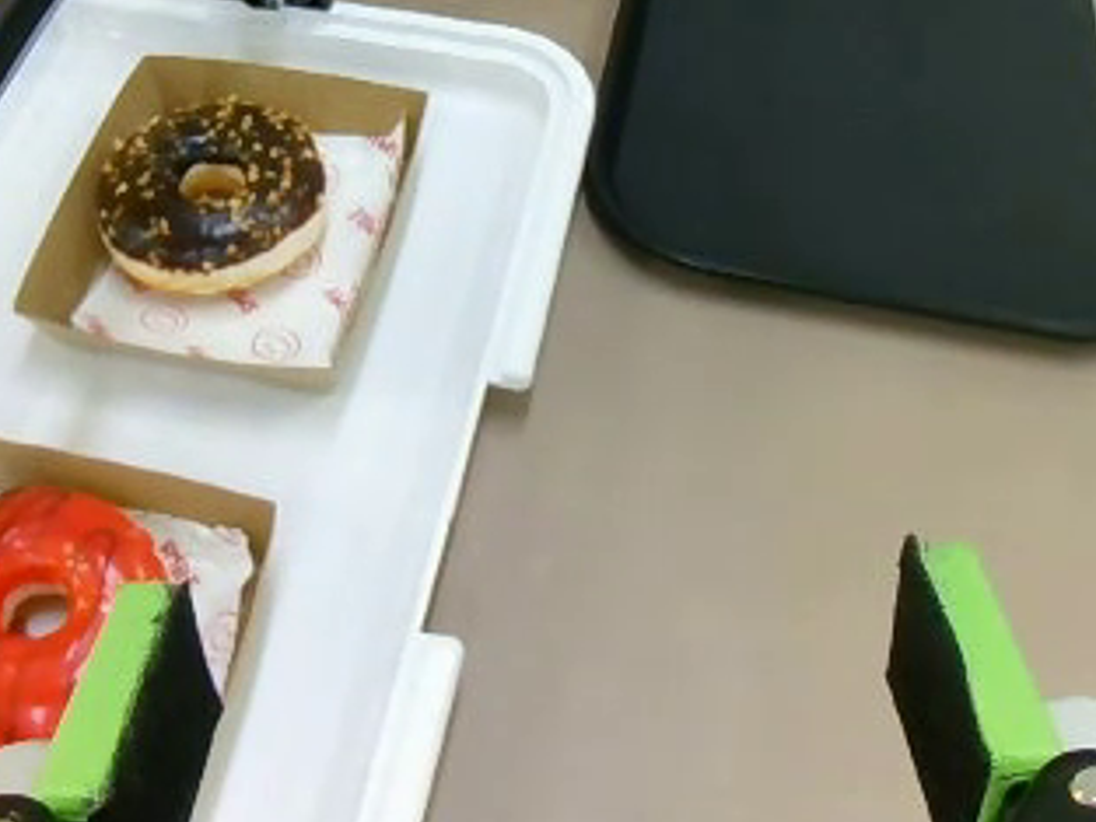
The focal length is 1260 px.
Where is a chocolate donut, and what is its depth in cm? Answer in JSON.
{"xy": [215, 194], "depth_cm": 49.2}
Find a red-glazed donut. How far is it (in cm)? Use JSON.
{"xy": [36, 543], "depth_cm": 39.5}
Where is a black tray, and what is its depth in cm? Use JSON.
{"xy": [877, 85], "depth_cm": 58.0}
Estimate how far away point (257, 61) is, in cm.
56.8
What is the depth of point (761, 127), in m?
0.562
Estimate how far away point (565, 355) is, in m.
0.490
